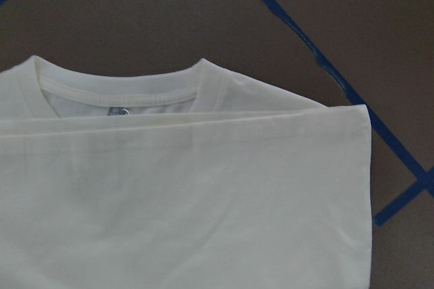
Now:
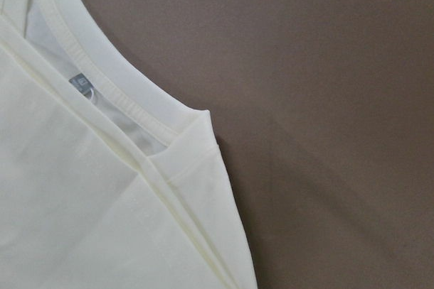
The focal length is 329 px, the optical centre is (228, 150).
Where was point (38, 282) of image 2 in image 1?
out of view
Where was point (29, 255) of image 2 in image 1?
out of view
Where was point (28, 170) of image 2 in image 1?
out of view
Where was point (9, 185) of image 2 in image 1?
out of view
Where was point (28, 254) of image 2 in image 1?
out of view
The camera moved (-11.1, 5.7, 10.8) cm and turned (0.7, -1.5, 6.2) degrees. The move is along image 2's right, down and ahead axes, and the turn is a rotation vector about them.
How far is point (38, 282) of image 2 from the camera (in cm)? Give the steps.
In image 1: out of view, so can't triangulate
Estimated depth ≈ 21.9 cm
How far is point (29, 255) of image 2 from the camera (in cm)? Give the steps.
In image 1: out of view, so can't triangulate
Estimated depth ≈ 22.1 cm
